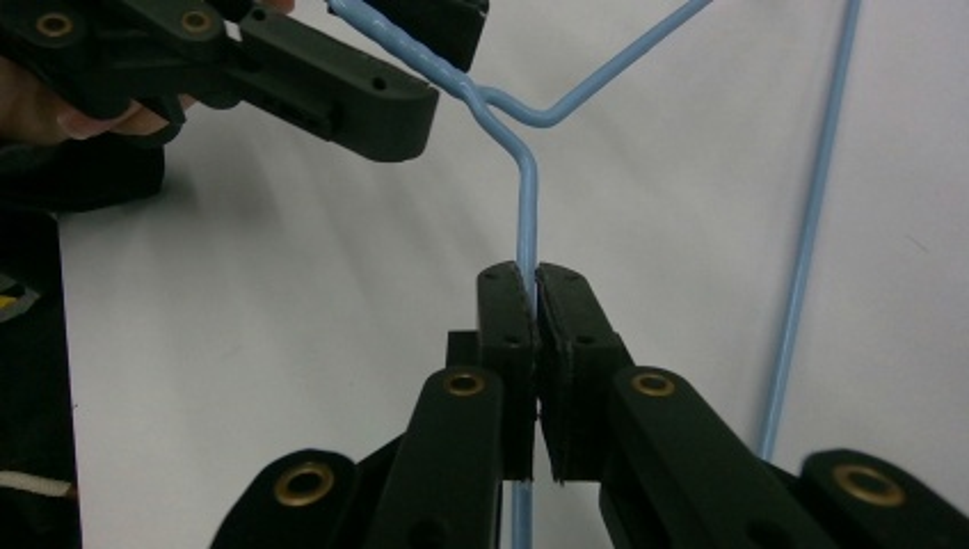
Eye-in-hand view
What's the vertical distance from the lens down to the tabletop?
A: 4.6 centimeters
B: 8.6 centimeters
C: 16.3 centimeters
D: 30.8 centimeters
C
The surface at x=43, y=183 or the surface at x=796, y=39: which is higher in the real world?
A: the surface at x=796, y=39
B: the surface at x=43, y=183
B
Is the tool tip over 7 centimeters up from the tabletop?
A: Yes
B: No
B
